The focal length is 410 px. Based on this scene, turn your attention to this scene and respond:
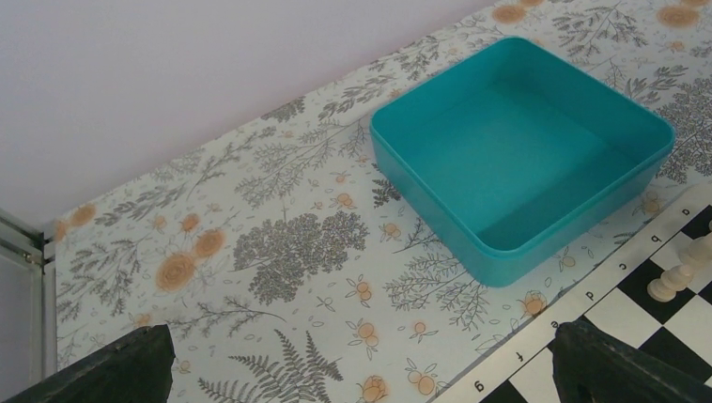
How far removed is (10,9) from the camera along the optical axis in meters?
0.332

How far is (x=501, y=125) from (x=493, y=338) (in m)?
0.214

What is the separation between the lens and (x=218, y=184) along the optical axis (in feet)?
1.460

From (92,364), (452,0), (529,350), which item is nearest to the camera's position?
(92,364)

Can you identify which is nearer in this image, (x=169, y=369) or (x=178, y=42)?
(x=169, y=369)

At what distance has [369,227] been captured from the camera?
37.9 cm

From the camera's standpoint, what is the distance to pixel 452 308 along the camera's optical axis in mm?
324

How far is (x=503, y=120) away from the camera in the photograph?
0.416 m

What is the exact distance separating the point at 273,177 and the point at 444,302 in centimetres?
22.1

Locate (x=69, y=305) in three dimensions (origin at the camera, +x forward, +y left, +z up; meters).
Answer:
(0.393, 0.281, -0.102)

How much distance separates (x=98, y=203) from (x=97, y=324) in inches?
6.05

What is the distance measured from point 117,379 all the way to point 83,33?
15.81 inches

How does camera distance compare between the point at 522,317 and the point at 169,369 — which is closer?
the point at 169,369

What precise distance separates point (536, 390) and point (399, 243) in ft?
0.498

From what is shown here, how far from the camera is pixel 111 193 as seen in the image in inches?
18.46

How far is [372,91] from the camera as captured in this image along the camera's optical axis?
48.2cm

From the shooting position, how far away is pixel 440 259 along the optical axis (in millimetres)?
348

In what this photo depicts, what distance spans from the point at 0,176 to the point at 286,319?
1.130ft

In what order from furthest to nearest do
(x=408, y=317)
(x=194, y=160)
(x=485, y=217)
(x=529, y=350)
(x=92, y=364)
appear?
(x=194, y=160) > (x=485, y=217) > (x=408, y=317) > (x=529, y=350) > (x=92, y=364)

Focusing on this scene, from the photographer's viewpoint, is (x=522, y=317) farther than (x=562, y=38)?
No

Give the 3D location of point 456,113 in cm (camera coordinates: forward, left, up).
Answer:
(43.3, -10.6, 9.4)

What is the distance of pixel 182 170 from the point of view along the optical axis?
467 millimetres

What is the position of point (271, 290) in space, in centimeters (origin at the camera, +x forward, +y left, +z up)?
(36.2, 7.5, -7.9)
